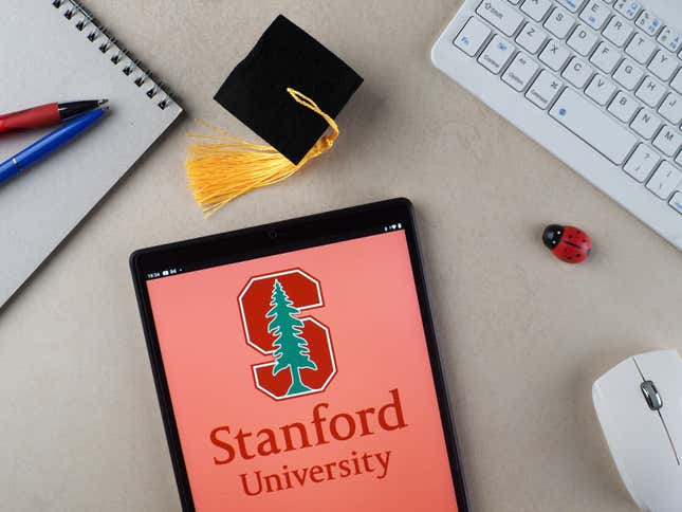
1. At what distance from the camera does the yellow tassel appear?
0.575 meters
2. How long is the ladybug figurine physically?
0.027 meters
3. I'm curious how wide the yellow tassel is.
0.040 meters
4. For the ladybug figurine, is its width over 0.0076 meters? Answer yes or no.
yes
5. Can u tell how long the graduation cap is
0.105 meters
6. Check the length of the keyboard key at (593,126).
0.048 meters
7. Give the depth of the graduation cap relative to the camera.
0.552 meters
